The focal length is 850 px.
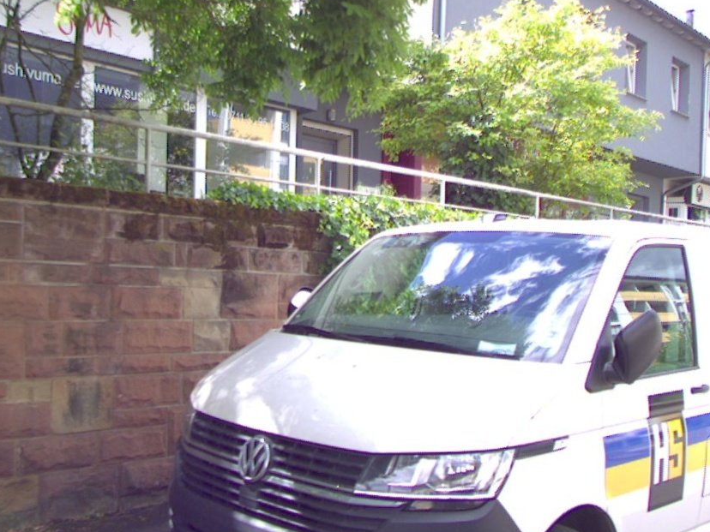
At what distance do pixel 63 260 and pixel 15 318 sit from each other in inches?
16.7

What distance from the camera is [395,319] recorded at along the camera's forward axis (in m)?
4.14

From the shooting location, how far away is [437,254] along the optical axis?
5.37 m

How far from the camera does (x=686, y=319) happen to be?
14.5 feet

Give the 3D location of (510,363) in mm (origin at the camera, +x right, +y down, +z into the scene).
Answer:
(594, 370, 3413)

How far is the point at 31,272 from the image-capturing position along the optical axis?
4506 mm

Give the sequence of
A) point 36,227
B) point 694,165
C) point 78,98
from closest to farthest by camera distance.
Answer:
1. point 36,227
2. point 78,98
3. point 694,165

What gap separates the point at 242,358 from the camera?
4055 millimetres

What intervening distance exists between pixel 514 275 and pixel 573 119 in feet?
16.9

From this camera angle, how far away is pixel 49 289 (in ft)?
15.1

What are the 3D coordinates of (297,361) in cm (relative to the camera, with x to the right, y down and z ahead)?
(-26, 41, 375)

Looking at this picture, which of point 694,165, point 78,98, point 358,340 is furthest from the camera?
point 694,165

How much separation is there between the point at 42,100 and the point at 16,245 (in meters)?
1.52

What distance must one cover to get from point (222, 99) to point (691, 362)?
2680mm

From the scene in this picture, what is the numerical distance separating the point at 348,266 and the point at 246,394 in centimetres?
136

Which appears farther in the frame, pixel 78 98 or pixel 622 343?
pixel 78 98

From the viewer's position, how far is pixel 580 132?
9633 millimetres

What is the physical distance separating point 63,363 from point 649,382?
302cm

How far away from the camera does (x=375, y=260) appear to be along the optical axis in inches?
191

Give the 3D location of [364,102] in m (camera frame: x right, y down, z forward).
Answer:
(0.03, -0.75, 4.12)

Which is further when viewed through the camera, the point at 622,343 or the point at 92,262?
the point at 92,262

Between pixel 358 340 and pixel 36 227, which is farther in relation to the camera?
pixel 36 227

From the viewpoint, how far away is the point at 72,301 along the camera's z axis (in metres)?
4.72
